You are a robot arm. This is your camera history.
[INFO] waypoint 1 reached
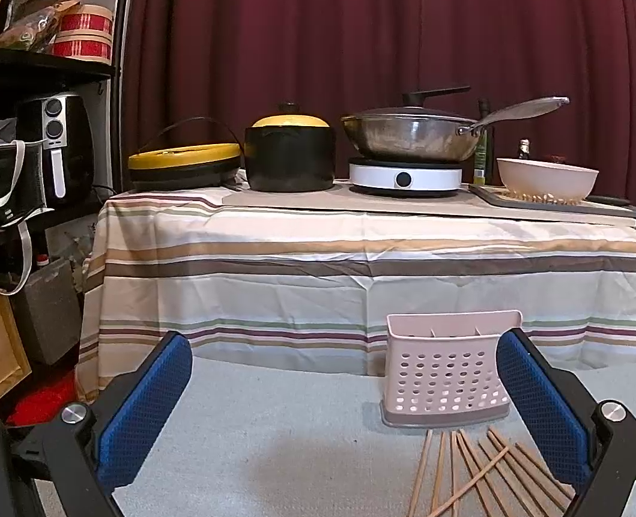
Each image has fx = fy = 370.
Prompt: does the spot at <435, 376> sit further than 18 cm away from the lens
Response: yep

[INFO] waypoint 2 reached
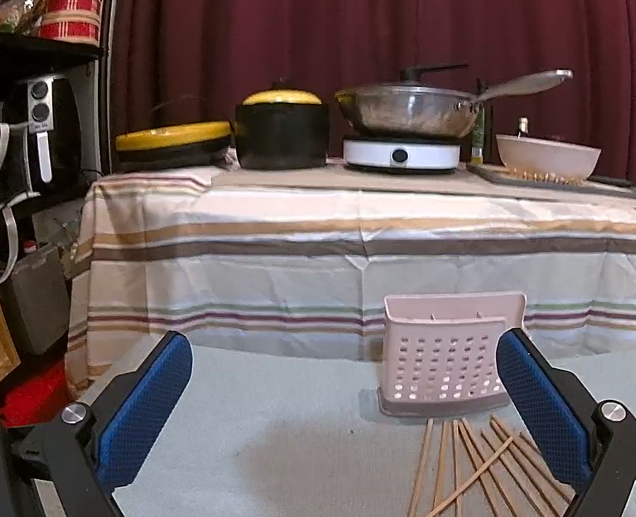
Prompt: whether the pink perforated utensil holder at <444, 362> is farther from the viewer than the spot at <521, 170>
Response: nope

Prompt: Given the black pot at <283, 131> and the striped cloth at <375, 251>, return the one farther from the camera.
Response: The black pot sits farther back.

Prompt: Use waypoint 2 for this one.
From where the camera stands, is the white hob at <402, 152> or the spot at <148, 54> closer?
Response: The white hob at <402, 152>, it seems.

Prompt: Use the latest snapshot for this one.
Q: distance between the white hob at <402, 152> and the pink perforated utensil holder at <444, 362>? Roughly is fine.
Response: That's roughly 40 cm.

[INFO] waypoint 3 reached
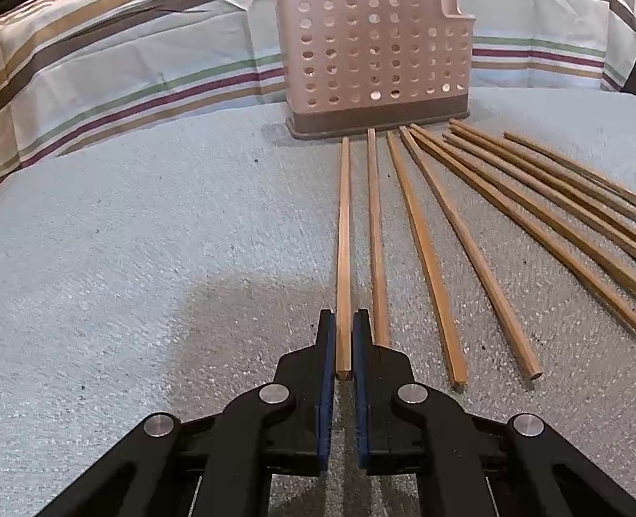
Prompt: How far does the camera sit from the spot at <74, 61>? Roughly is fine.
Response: The camera is 40 cm from the spot at <74, 61>.

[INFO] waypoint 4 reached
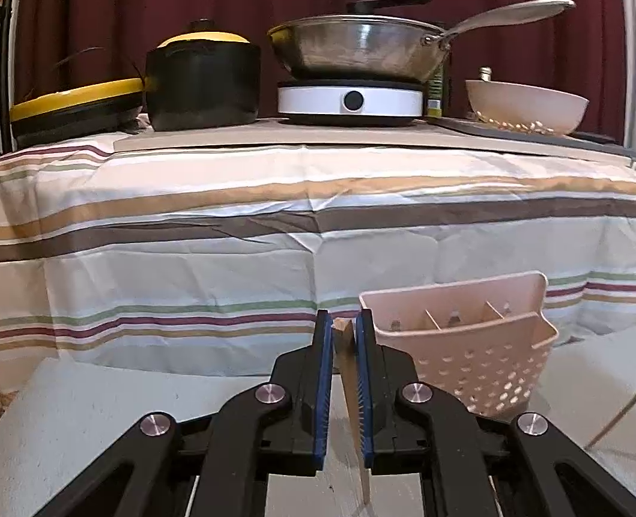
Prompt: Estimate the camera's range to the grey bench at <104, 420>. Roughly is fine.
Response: Its depth is about 33 cm.

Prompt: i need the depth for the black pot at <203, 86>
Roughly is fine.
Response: Looks like 54 cm.

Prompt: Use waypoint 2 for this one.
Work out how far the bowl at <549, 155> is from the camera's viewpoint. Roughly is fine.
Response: The camera is 57 cm from the bowl at <549, 155>.

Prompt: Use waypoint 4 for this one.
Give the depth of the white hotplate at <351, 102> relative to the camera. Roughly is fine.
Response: Depth: 49 cm.

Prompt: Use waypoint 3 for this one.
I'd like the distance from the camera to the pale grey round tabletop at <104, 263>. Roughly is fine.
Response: I'd say 21 cm.

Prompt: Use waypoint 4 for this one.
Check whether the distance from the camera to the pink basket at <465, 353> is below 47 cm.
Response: yep

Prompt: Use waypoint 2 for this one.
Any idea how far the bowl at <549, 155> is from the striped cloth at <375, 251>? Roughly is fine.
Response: Somewhere around 38 cm.

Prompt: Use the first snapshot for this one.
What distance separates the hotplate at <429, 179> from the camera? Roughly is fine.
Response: It's 69 cm away.

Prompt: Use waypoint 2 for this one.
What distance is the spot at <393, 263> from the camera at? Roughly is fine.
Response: 60 cm.

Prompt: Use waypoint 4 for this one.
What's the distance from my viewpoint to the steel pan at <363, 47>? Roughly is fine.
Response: 46 cm or so.

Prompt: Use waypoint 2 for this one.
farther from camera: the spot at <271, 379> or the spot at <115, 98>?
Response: It's the spot at <115, 98>.

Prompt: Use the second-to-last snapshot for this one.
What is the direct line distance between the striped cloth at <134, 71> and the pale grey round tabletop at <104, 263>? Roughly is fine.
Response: Roughly 37 cm.

